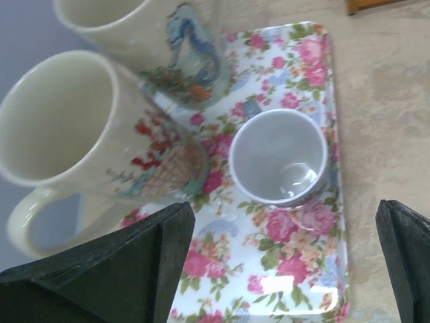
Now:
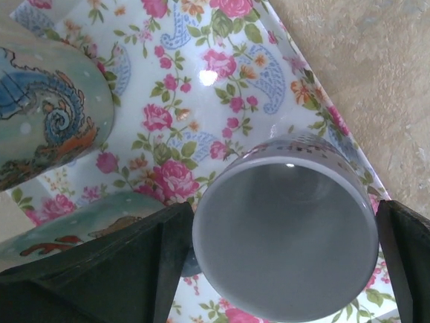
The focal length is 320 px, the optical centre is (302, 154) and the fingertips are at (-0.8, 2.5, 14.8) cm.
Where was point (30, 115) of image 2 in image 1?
[201, 60]
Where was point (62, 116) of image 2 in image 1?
[207, 73]
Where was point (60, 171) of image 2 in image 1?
[170, 109]
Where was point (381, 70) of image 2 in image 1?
[373, 144]
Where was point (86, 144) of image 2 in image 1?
[201, 98]
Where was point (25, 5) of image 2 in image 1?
[224, 35]
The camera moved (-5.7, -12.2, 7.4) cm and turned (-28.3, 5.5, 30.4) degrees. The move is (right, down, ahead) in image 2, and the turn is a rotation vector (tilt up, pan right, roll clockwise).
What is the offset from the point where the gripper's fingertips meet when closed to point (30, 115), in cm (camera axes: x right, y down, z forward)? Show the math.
Same point in image 1: (201, 60)
Lens distortion: small
Corrected for the turn = (201, 60) rotated by (28.3, -5.5, -30.4) degrees = (38, -53)
Disparity in y = -53 − 115 = -168 px
Pixels from centre = -53 − 154 = -207 px
Depth = (focal length × move down − pixels from centre × move ahead) / disparity = (320 × (-12.2) − (-207) × 7.4) / (-168) = (-3904 − (-1531.8)) / (-168) = -2372.2 / (-168) = 14.1 cm
Right of the camera ≈ -12.2 cm
Down from the camera ≈ -1.7 cm
From the fingertips = (right, down, depth) − fingertips = (-12.2, -1.7, 14.1) − (-0.8, 2.5, 14.8) = (-11.4, -4.2, -0.7) cm
Between the fingers? no
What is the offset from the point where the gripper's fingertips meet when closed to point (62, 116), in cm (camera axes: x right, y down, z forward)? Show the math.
Same point in image 1: (207, 73)
Lens distortion: small
Corrected for the turn = (207, 73) rotated by (28.3, -5.5, -30.4) degrees = (59, -40)
Disparity in y = -40 − 116 = -156 px
Pixels from centre = -40 − 154 = -194 px
Depth = (focal length × move down − pixels from centre × move ahead) / disparity = (320 × (-12.2) − (-194) × 7.4) / (-156) = (-3904 − (-1435.6)) / (-156) = -2468.4 / (-156) = 15.8 cm
Right of the camera ≈ -12.0 cm
Down from the camera ≈ -1.9 cm
From the fingertips = (right, down, depth) − fingertips = (-12.0, -1.9, 15.8) − (-0.8, 2.5, 14.8) = (-11.2, -4.4, 1.0) cm
Between the fingers? no
